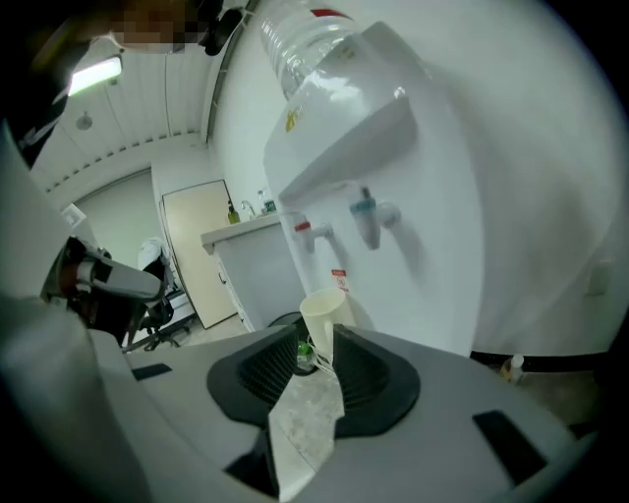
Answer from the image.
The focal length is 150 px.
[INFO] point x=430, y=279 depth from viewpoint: 13.5 centimeters
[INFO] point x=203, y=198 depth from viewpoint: 159.3 centimeters
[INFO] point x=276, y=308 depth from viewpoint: 73.7 centimeters
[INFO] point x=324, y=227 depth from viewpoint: 23.3 centimeters
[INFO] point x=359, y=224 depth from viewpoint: 13.0 centimeters
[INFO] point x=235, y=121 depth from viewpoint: 103.2 centimeters
